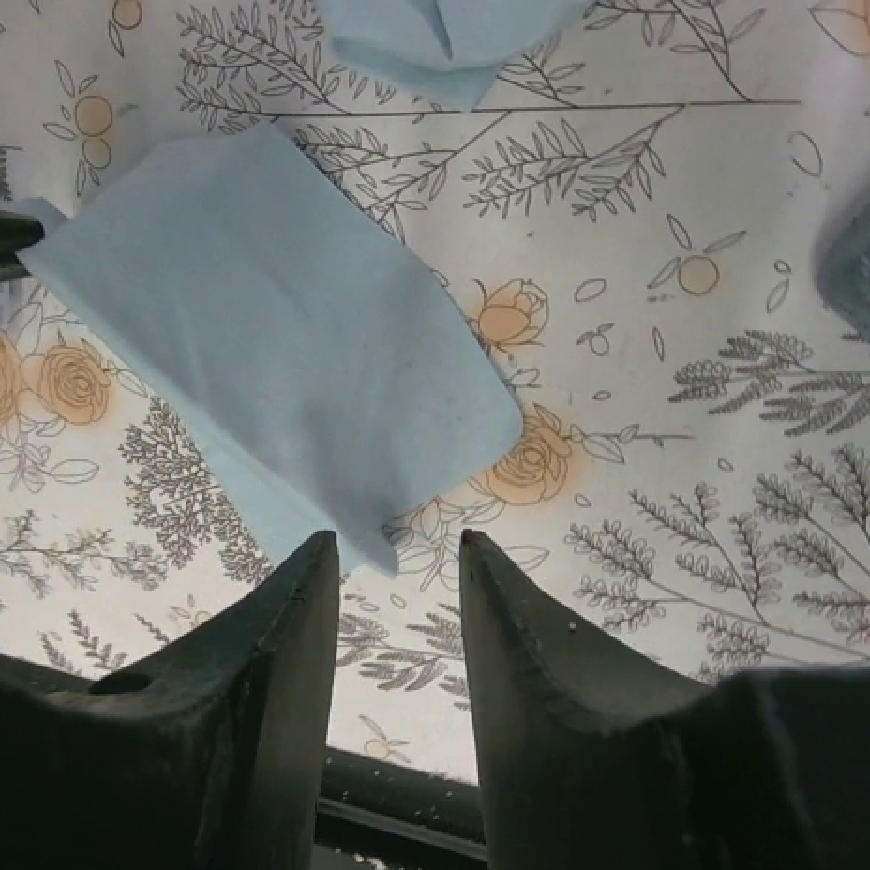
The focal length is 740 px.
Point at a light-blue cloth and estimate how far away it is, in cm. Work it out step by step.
Pixel: (330, 383)
Endpoints: (140, 164), (424, 502)
Apparent size = sqrt((424 - 140)**2 + (502 - 164)**2) = 441 px
Physical size ~ 11.8 cm
Distance from the camera = focal length * physical size / apparent size = 740 * 11.8 / 441 = 19.8 cm
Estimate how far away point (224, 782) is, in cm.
6.0
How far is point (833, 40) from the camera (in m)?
0.157
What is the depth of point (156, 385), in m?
0.185
